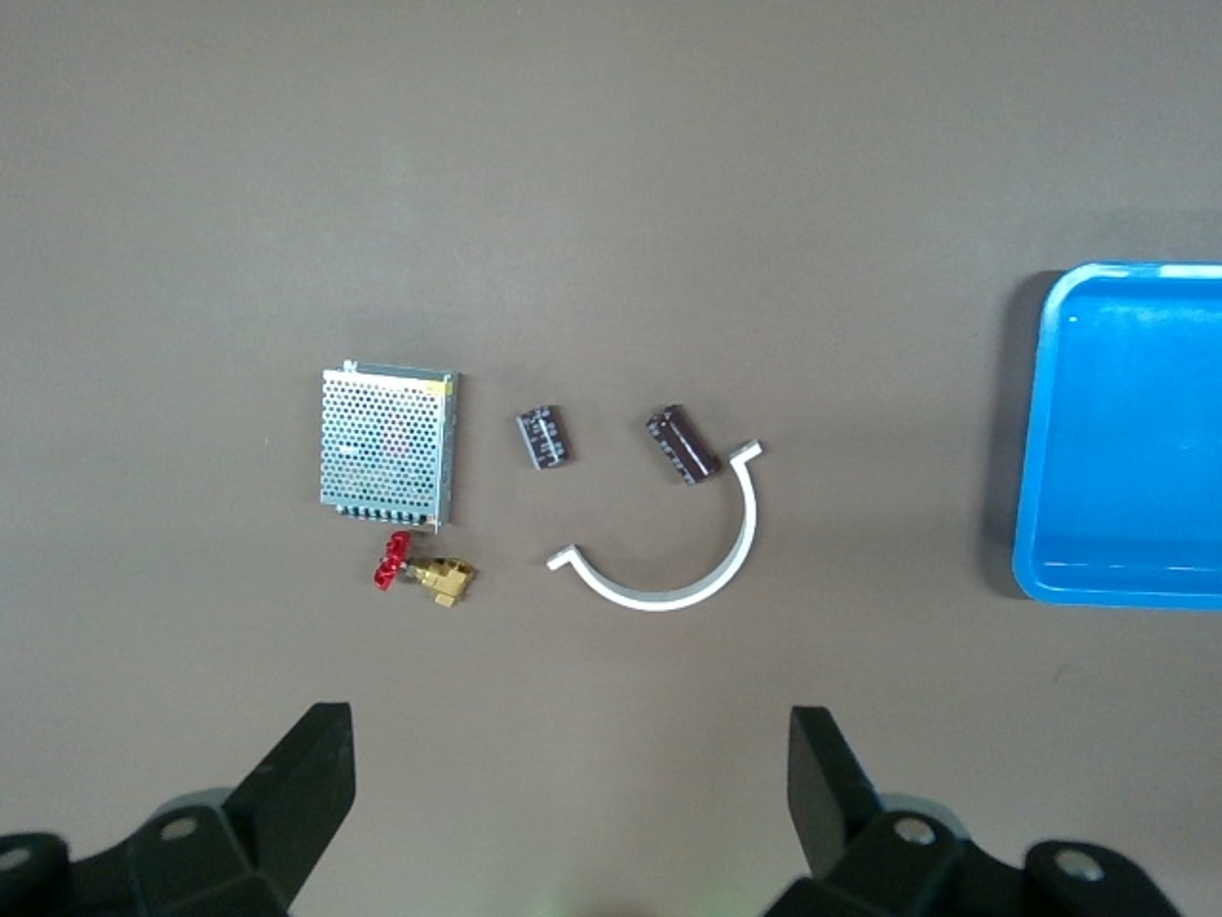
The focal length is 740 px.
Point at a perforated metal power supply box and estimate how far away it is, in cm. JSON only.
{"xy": [388, 415], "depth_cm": 58.6}
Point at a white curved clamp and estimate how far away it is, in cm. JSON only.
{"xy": [673, 600], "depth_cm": 61.5}
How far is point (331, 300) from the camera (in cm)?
60.9
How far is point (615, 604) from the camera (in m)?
0.639
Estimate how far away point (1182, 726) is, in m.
0.626
